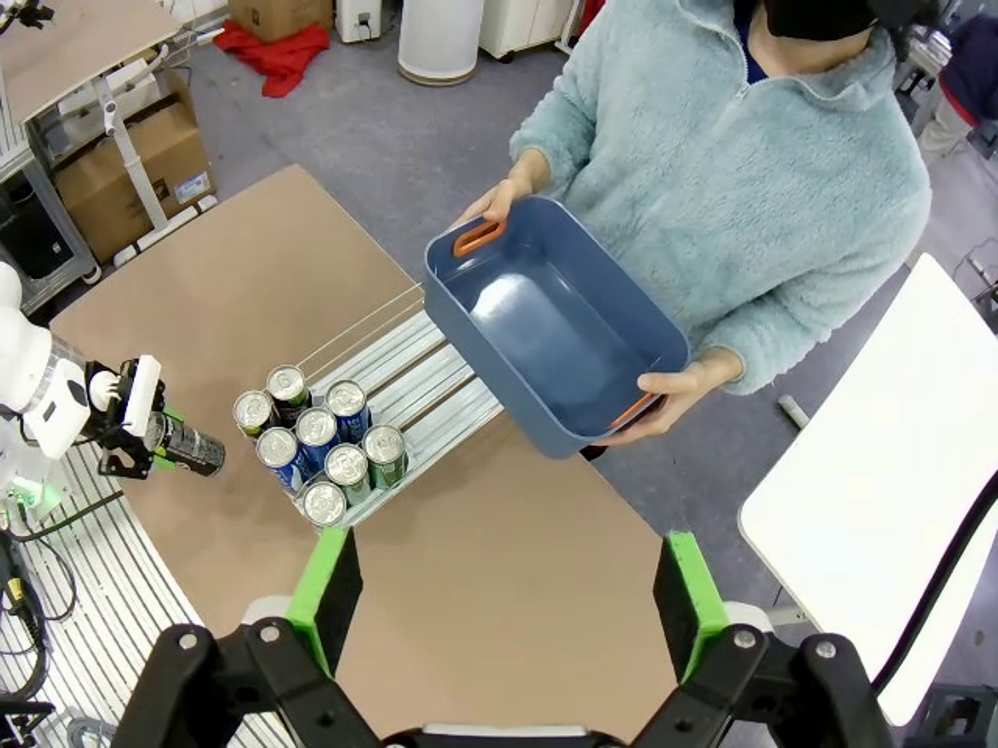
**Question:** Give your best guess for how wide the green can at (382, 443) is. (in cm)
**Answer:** 4.8 centimeters

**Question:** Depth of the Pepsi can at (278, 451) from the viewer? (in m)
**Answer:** 0.644 meters

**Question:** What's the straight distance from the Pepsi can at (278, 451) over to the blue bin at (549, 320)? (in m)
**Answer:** 0.373 meters

